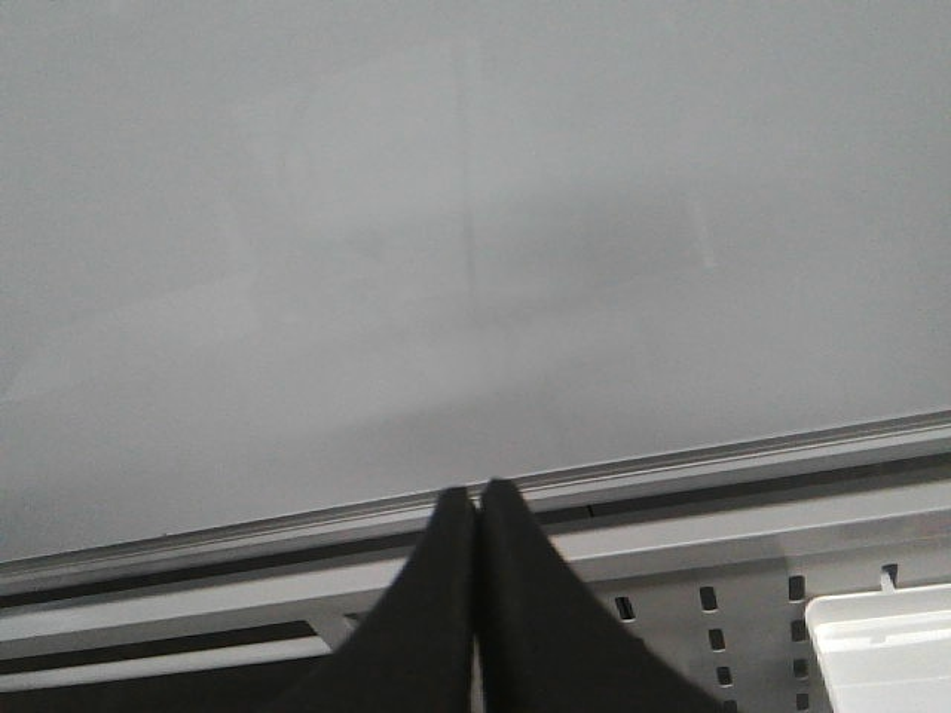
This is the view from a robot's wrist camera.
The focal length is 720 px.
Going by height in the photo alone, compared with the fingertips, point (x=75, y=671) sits lower.
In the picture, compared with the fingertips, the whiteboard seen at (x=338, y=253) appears higher.
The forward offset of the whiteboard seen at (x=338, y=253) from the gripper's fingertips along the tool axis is 5.7 inches.
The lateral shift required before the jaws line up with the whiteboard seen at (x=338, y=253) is 1.9 inches to the left.
